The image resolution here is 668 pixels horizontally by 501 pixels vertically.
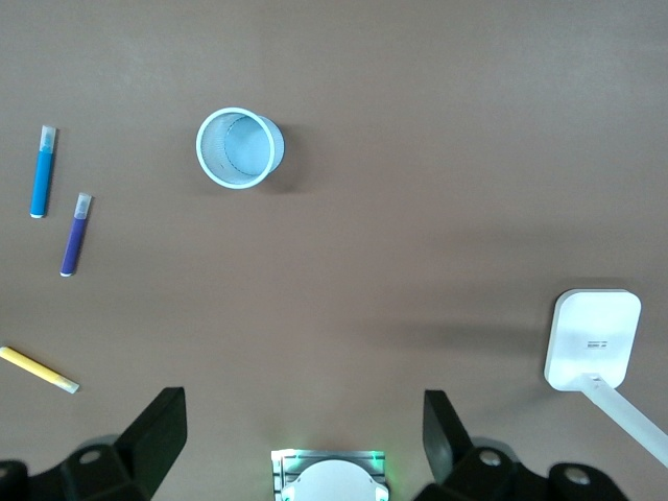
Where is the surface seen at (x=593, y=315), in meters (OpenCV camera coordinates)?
(0.385, 0.095, 0.600)

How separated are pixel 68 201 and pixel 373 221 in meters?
0.443

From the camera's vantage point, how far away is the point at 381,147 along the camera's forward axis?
552 mm

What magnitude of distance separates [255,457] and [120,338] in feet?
1.015

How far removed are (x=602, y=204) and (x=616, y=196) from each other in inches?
0.79

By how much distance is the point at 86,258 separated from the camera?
60.6 cm

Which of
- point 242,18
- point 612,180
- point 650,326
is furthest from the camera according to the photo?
point 650,326

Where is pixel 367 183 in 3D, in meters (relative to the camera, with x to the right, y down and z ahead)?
(0.044, -0.097, 0.567)

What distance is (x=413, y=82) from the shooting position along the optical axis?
52.7 cm

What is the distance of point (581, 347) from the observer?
615mm

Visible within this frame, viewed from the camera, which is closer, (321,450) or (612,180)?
(612,180)

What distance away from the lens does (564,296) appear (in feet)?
1.981

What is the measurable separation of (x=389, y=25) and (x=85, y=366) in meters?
0.696

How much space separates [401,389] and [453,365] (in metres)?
0.094

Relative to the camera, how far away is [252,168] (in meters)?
0.558

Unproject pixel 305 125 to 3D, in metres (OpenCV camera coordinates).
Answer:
(-0.042, -0.171, 0.546)

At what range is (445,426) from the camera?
0.397ft

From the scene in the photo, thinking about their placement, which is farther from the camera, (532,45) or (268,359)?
(268,359)

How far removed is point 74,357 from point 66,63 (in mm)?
448

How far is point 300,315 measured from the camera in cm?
62.7

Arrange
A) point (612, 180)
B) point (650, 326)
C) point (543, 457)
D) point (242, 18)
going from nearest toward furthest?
point (242, 18) → point (612, 180) → point (650, 326) → point (543, 457)

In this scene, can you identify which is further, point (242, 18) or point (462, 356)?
point (462, 356)

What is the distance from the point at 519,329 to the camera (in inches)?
24.71
